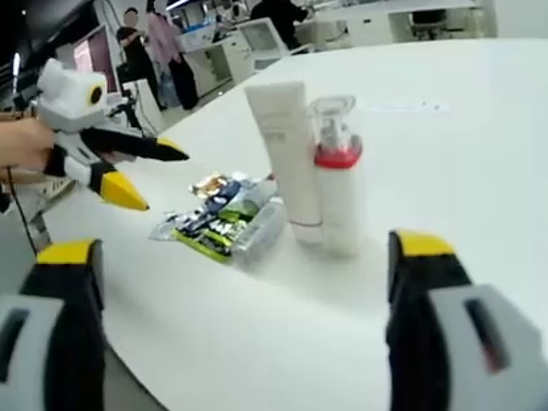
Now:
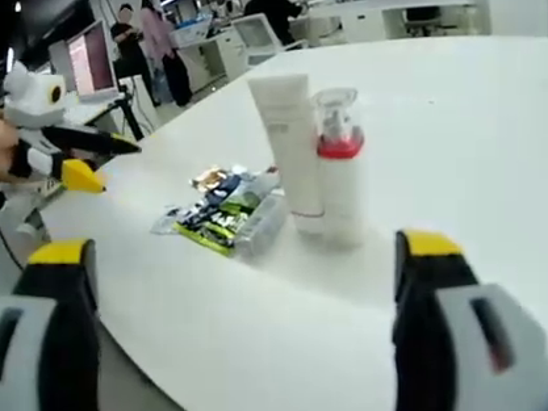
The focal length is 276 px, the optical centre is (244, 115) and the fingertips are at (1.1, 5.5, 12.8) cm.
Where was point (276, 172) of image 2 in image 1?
[274, 180]
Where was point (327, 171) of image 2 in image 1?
[325, 180]
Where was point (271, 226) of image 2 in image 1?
[269, 235]
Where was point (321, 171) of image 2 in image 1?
[318, 180]
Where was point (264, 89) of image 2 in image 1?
[261, 97]
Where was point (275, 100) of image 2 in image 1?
[271, 108]
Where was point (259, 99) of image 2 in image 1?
[255, 107]
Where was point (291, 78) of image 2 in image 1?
[287, 85]
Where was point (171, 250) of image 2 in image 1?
[169, 256]
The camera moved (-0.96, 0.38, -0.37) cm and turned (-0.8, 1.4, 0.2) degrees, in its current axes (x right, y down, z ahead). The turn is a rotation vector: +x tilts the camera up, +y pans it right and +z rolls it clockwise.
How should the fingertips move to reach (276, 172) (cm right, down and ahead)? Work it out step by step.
In image 1: (274, 180)
Lens distortion: small
Corrected for the turn = (274, 180) rotated by (0.8, -1.4, -0.2) degrees = (267, 176)
Disparity in x = 267 - 276 = -9 px, too small to triangulate
Depth by eye ≈ 37.9 cm
Right of the camera ≈ 4.5 cm
Down from the camera ≈ 8.0 cm
Offset = (right, down, depth) - fingertips = (4.5, 8.0, 37.9) - (1.1, 5.5, 12.8) = (3.4, 2.5, 25.1) cm
Between the fingers? no
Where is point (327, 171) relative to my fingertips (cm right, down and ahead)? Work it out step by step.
In image 1: (325, 180)
Lens distortion: small
Corrected for the turn = (325, 180) rotated by (0.8, -1.4, -0.2) degrees = (318, 175)
Disparity in x = 318 - 327 = -9 px, too small to triangulate
Depth by eye ≈ 22.9 cm
Right of the camera ≈ 7.3 cm
Down from the camera ≈ 4.9 cm
Offset = (right, down, depth) - fingertips = (7.3, 4.9, 22.9) - (1.1, 5.5, 12.8) = (6.2, -0.6, 10.1) cm
Between the fingers? no
